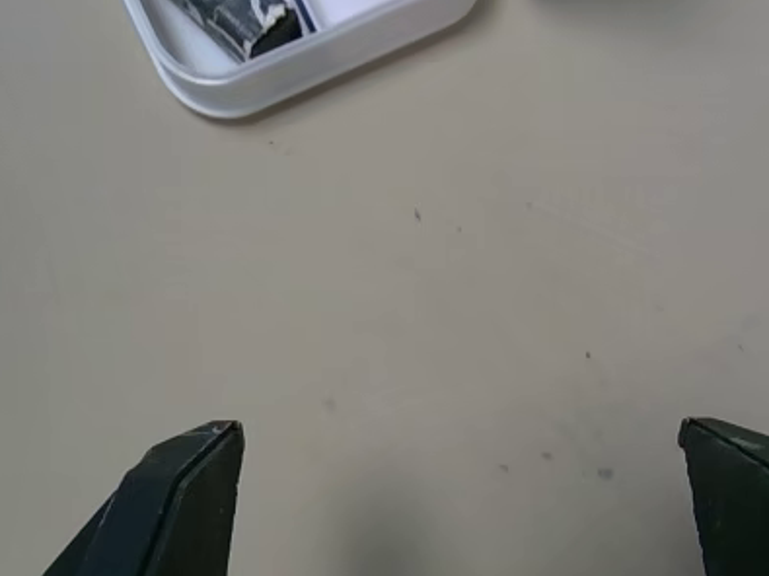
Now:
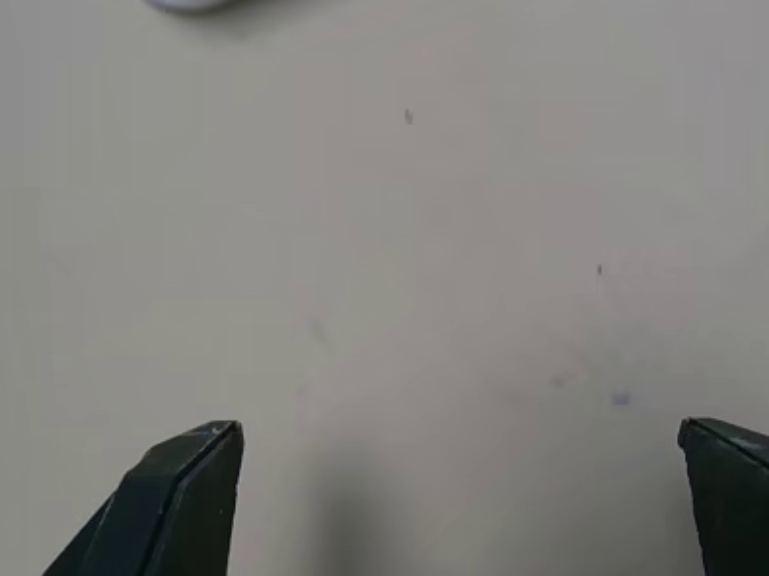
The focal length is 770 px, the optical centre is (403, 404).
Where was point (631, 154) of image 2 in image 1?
[627, 253]
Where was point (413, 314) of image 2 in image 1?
[424, 390]
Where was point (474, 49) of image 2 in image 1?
[488, 155]
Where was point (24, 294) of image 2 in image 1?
[74, 358]
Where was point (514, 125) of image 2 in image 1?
[522, 223]
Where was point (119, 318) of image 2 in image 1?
[159, 383]
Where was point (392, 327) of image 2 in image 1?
[404, 402]
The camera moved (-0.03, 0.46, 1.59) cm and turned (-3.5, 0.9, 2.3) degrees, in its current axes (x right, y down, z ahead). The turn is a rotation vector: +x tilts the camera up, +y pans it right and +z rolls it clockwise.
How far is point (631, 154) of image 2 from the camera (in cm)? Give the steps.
Match in image 1: (627, 253)
Lens distortion: small
With the camera's turn undone = (627, 253) rotated by (3.5, -0.9, -2.3) degrees = (610, 196)
Disparity in y = 196 - 154 = 42 px
Pixels from centre = 196 - 404 = -208 px
Depth = (focal length · move down - pixels from centre · move ahead) / disparity = (770 · 0.46 - (-208) · 1.59) / 42 = (354.2 - (-330.72)) / 42 = 684.92 / 42 = 16.3 cm
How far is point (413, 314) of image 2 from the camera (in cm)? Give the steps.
Match in image 1: (424, 390)
Lens distortion: small
With the camera's turn undone = (424, 390) rotated by (3.5, -0.9, -2.3) degrees = (410, 342)
Disparity in y = 342 - 314 = 28 px
Pixels from centre = 342 - 404 = -62 px
Depth = (focal length · move down - pixels from centre · move ahead) / disparity = (770 · 0.46 - (-62) · 1.59) / 28 = (354.2 - (-98.58)) / 28 = 452.78 / 28 = 16.2 cm
